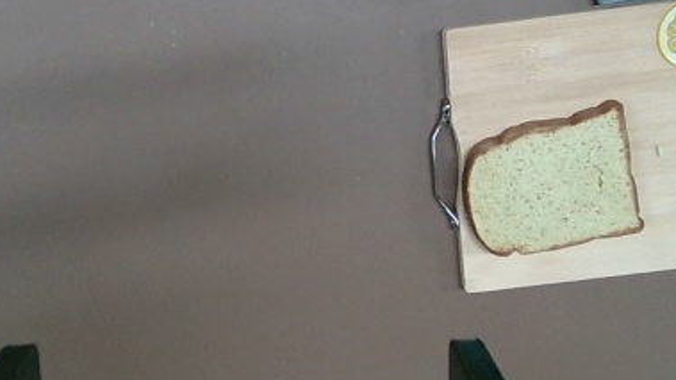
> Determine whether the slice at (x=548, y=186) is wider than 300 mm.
no
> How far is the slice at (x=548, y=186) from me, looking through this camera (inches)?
22.9 in
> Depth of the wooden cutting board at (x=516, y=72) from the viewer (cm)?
57.6 cm
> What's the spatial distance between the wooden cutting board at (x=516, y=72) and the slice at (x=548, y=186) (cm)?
10.1 cm
